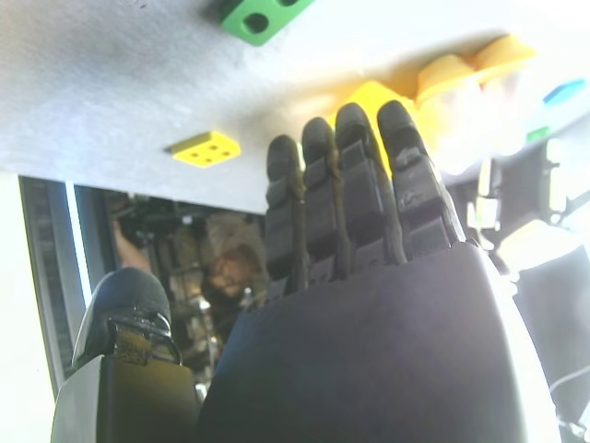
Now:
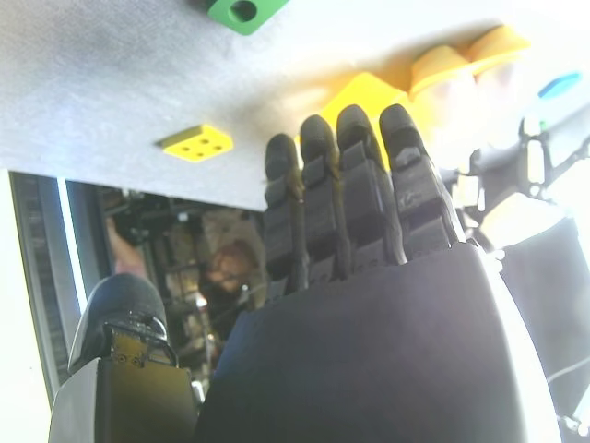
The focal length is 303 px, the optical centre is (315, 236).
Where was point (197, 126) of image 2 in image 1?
[206, 133]
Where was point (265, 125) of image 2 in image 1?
[272, 131]
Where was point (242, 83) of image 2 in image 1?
[252, 91]
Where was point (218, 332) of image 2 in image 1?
[220, 335]
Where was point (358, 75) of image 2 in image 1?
[365, 83]
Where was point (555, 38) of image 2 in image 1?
[560, 46]
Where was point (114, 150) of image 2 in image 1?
[124, 156]
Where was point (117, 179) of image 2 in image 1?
[126, 184]
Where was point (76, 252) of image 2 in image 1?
[84, 255]
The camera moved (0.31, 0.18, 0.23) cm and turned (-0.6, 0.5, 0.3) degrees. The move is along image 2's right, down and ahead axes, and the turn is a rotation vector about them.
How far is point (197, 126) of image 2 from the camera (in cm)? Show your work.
In image 1: (206, 133)
Lens distortion: small
Without the rotation = (206, 133) rotated by (0.6, -0.5, -0.3) degrees = (202, 130)
Disparity in x = 202 − 197 = 5 px, too small to triangulate
Depth ≈ 22.3 cm
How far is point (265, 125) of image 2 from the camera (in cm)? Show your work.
In image 1: (272, 131)
Lens distortion: small
Without the rotation = (272, 131) rotated by (0.6, -0.5, -0.3) degrees = (269, 128)
Disparity in x = 269 − 265 = 4 px, too small to triangulate
Depth ≈ 24.7 cm
